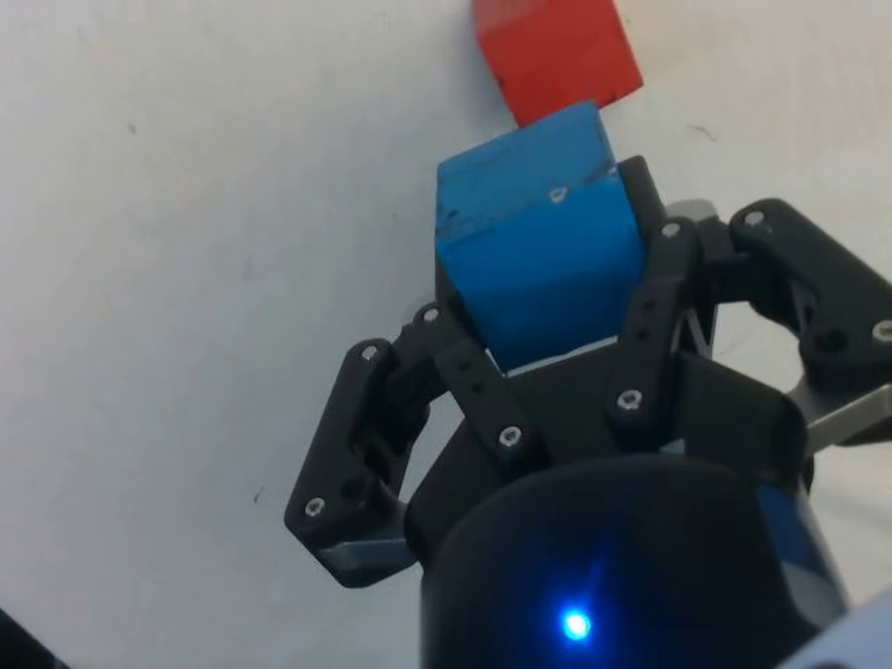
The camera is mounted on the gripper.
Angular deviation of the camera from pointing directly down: 37°
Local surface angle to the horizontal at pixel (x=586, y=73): 1°
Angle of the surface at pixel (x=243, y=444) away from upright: 90°
